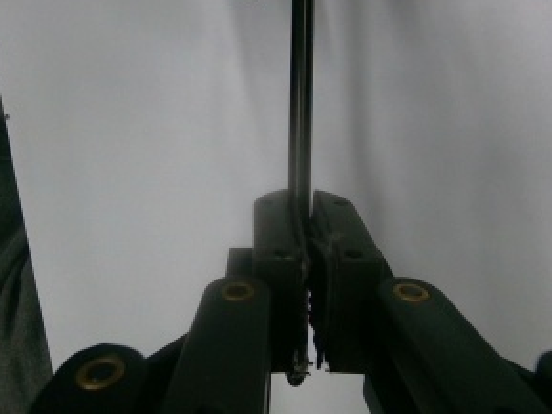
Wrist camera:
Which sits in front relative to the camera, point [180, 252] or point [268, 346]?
point [268, 346]
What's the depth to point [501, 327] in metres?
0.163
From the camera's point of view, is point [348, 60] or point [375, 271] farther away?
point [348, 60]
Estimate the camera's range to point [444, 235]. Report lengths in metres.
0.168
